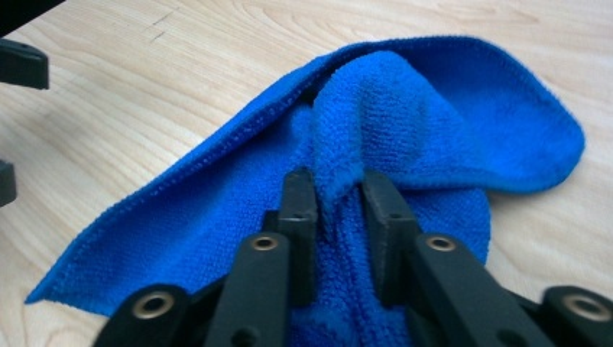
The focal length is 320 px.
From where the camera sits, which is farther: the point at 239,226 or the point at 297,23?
the point at 297,23

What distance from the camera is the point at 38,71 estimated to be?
0.180m

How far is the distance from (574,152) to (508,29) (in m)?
0.108

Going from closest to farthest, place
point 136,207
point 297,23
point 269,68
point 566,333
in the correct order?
point 566,333
point 136,207
point 269,68
point 297,23

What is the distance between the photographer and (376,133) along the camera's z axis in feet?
0.346

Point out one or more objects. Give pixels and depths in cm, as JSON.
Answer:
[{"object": "rumpled blue microfibre cloth", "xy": [404, 123], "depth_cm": 10.7}]

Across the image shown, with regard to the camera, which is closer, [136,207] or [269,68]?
[136,207]

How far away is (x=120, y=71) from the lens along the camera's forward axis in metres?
0.237

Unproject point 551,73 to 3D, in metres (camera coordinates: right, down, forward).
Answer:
(0.131, -0.054, 0.167)

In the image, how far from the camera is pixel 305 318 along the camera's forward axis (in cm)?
7.8

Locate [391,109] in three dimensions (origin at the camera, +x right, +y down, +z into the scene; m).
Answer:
(0.029, -0.022, 0.106)

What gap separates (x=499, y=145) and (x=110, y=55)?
0.923 ft

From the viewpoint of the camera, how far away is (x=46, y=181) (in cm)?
18.4

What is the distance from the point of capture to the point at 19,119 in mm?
223

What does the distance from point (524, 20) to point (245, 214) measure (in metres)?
0.209

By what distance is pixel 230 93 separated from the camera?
20.1cm

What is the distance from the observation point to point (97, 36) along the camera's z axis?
27.5 cm

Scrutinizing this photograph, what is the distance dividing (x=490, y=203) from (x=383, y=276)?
70 mm
